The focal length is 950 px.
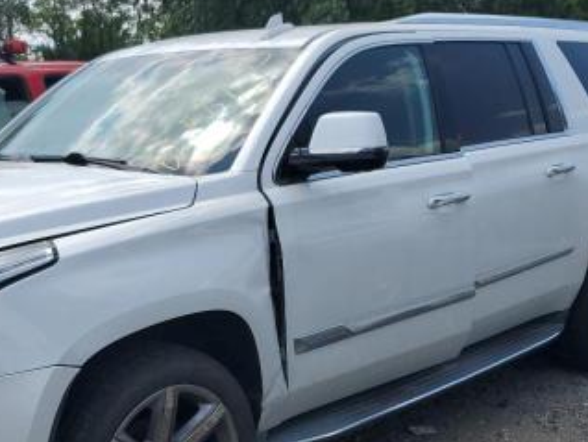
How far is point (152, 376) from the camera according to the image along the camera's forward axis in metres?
2.85

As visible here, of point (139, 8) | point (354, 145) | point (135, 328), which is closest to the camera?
point (135, 328)

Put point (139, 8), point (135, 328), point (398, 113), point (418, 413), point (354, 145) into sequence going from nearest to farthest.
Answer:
point (135, 328)
point (354, 145)
point (398, 113)
point (418, 413)
point (139, 8)

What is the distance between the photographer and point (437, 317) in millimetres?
3992

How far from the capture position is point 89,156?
3608 mm

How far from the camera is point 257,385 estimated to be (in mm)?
3302

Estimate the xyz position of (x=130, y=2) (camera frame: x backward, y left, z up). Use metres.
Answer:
(-30.57, 5.22, 6.92)

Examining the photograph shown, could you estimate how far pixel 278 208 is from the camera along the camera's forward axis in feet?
10.8

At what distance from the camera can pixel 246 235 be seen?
3192mm

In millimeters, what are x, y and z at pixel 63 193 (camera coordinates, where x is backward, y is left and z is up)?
(-3011, 735, 91)

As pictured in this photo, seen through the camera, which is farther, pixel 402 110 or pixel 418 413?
pixel 418 413

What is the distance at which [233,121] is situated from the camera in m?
3.51

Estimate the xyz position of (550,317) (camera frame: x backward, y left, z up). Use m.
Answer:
(-5.12, -1.33, -0.51)

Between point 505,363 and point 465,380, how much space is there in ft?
1.24

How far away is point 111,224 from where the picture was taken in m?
2.86

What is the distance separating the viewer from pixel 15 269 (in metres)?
2.53

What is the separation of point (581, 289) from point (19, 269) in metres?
3.47

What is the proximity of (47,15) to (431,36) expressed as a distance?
39.3 metres

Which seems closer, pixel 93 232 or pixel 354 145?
pixel 93 232

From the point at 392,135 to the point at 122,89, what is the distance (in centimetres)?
113

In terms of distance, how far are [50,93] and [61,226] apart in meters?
1.76

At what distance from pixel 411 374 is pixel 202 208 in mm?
1421

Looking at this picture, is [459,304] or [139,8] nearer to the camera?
[459,304]
